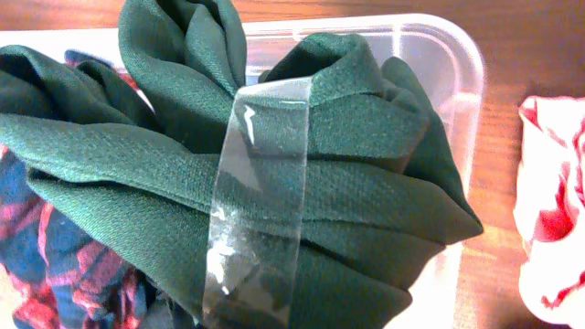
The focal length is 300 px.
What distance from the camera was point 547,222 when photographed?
0.616 feet

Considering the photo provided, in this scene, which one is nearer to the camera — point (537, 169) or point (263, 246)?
point (263, 246)

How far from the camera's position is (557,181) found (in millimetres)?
186

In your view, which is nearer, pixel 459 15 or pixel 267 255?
pixel 267 255

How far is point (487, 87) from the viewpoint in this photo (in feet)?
0.720

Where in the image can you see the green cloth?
(384,156)

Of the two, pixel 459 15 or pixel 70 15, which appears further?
pixel 70 15

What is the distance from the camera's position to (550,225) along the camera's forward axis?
0.186 m

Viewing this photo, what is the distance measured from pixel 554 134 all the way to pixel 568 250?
73 mm

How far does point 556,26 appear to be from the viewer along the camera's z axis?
20.7cm

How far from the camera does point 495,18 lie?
0.219 m

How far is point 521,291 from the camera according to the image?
0.667 ft

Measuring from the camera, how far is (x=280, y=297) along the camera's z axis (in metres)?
0.080

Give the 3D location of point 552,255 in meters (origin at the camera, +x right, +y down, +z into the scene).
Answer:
(0.160, 0.056, 0.179)

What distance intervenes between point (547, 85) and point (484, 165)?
0.225 feet

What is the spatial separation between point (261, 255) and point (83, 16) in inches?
17.24

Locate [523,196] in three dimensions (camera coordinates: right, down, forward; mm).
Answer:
(162, 23, 203)

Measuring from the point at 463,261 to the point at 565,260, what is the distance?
0.196ft
